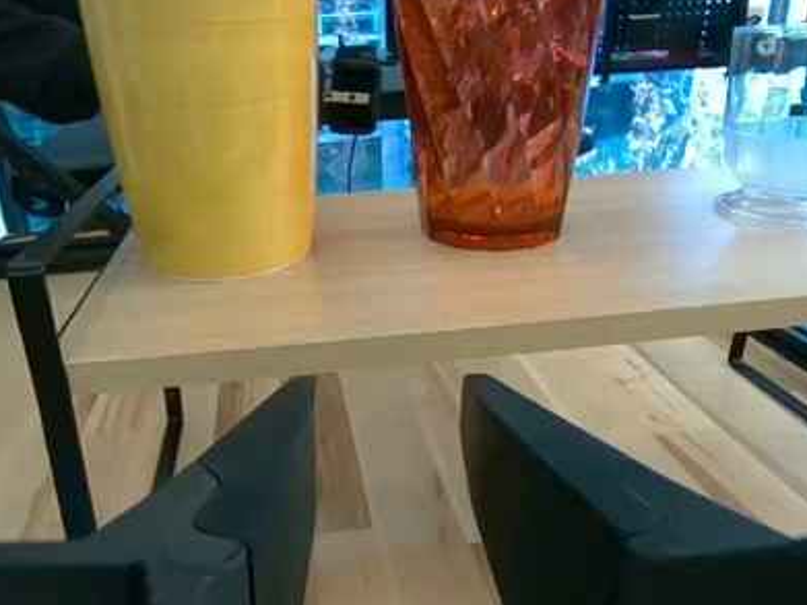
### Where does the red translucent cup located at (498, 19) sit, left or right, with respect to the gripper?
Right.

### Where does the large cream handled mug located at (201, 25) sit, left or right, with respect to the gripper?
Left.

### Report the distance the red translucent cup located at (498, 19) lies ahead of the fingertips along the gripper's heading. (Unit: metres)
0.183m more.

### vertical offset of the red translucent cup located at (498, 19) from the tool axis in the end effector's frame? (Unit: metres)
Go 0.062m up.

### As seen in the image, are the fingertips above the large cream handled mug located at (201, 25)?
No.

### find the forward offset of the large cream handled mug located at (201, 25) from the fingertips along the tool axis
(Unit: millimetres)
It's 150mm.

